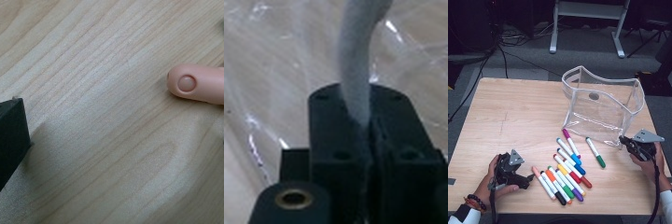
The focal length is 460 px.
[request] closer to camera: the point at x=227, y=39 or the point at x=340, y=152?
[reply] point at x=340, y=152
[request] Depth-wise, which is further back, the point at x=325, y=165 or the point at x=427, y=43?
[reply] point at x=427, y=43
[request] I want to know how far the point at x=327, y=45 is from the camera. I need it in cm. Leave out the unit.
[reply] 20
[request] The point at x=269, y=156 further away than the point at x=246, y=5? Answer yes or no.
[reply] no
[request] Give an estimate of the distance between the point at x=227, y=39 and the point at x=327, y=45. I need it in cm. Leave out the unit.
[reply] 4
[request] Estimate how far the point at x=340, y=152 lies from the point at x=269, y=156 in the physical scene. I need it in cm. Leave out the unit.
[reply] 9
